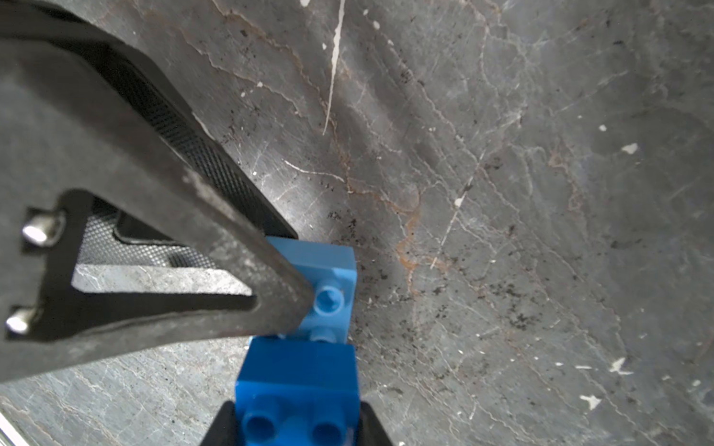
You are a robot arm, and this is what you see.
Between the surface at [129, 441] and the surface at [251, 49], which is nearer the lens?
The surface at [251, 49].

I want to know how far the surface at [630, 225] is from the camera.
0.186 m.

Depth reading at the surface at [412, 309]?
0.190 m.

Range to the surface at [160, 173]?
0.057 m.

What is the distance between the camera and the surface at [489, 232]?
0.182 m.

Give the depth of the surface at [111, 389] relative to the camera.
0.190 m.

